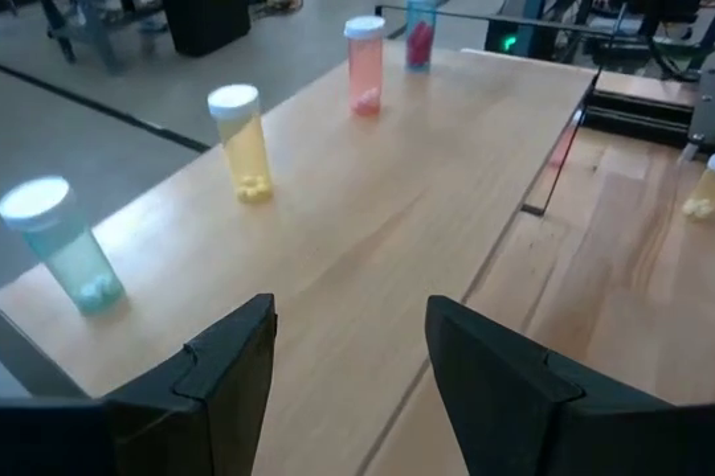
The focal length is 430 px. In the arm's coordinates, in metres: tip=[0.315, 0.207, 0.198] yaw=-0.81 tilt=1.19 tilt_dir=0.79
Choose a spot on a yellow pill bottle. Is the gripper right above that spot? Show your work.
Yellow pill bottle: pixel (232, 101)
Where the gripper would land: (362, 432)
Error right in the picture ≈ -0.054 m
Error up in the picture ≈ 0.139 m
Picture right, in the arm's axes = (cos(yaw), sin(yaw)) = (cos(-0.81), sin(-0.81)) = (0.689, -0.724)
Picture up, in the arm's axes = (-sin(yaw), cos(yaw)) = (0.724, 0.689)
Move = error right × picture right + error up × picture up = -0.054 × (0.689, -0.724) + 0.139 × (0.724, 0.689) = (0.063, 0.135) m
Target = tip + move = (0.315, 0.207) + (0.063, 0.135) = (0.378, 0.342) m
Length of the move = √(0.063² + 0.135²) = 0.149 m
Lined up (within 0.02 m)? 0.149 ≥ 0.02, so no
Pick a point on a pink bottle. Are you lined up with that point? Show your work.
Pink bottle: pixel (364, 27)
Where the gripper would land: (362, 432)
Error right in the picture ≈ 0.020 m
Error up in the picture ≈ 0.243 m
Picture right, in the arm's axes = (cos(yaw), sin(yaw)) = (cos(-0.81), sin(-0.81)) = (0.689, -0.724)
Picture up, in the arm's axes = (-sin(yaw), cos(yaw)) = (0.724, 0.689)
Move = error right × picture right + error up × picture up = 0.020 × (0.689, -0.724) + 0.243 × (0.724, 0.689) = (0.190, 0.153) m
Target = tip + move = (0.315, 0.207) + (0.190, 0.153) = (0.505, 0.360) m
Length of the move = √(0.190² + 0.153²) = 0.244 m
Lined up (within 0.02 m)? 0.244 ≥ 0.02, so no
